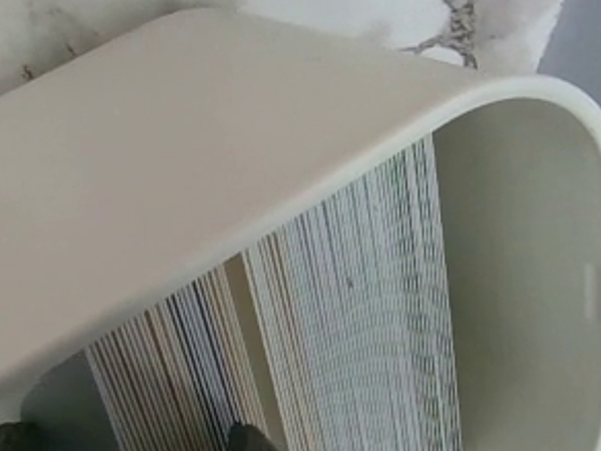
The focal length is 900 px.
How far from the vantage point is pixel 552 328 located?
15.8cm

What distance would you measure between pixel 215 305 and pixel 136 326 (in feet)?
0.043

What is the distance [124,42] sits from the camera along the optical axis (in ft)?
0.530

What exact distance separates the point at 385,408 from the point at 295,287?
0.118 ft

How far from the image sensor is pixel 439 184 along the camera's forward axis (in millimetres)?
156

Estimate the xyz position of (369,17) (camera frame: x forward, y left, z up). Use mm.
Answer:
(204, -14, 44)

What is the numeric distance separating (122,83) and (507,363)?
0.278 ft

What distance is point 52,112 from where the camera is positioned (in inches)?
5.56

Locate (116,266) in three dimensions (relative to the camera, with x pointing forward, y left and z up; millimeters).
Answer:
(100, 21, -5)

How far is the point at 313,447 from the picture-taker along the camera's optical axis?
6.12 inches

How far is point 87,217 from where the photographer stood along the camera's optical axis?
11.1cm

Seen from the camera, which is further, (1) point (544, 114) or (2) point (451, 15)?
(2) point (451, 15)

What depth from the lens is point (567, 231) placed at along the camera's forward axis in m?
0.147

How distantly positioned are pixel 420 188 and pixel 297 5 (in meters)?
0.061

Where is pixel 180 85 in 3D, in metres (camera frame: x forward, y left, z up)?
(0.138, 0.019, 0.021)

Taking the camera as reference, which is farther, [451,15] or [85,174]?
[451,15]

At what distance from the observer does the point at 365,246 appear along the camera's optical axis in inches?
5.76

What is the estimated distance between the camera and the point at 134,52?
15.6cm

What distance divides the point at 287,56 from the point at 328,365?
0.051 metres
